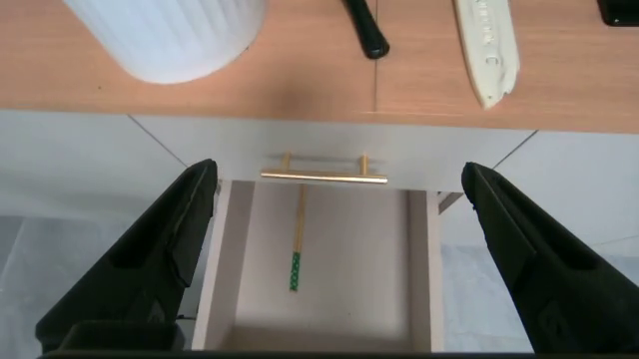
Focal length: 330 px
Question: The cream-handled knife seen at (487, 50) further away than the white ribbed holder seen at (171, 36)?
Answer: yes

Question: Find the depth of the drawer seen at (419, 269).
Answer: around 54 centimetres

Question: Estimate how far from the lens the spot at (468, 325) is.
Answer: around 87 centimetres

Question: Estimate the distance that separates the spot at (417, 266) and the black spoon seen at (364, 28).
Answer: around 41 centimetres

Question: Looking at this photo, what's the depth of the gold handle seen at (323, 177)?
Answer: around 38 centimetres

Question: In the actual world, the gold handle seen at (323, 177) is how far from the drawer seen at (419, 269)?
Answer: around 27 centimetres

